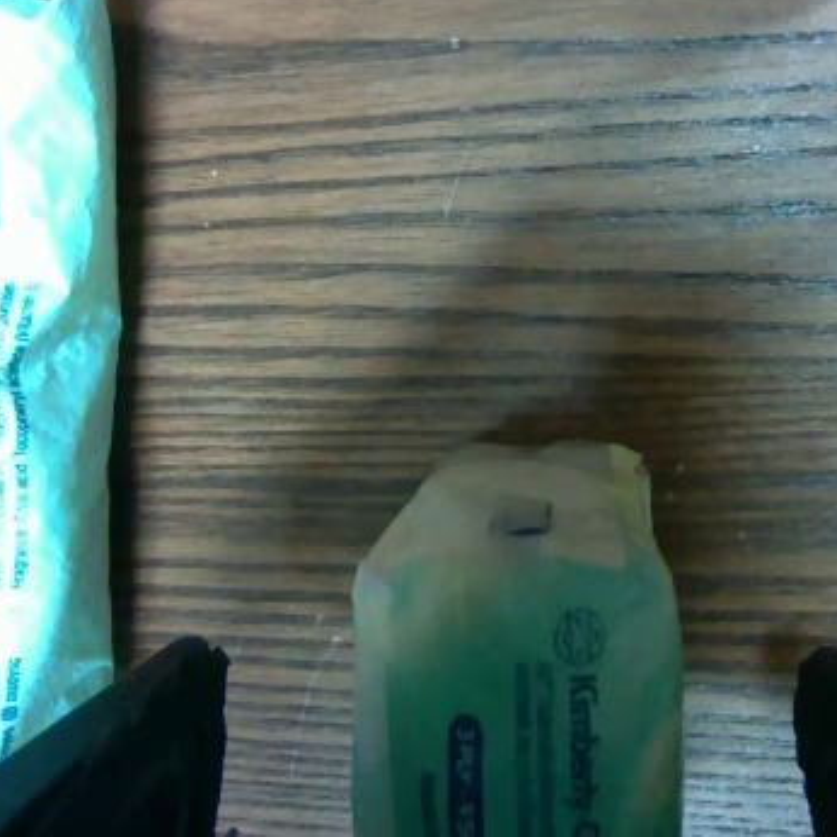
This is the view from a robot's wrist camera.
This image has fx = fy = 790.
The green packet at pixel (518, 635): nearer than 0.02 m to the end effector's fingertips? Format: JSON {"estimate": false}
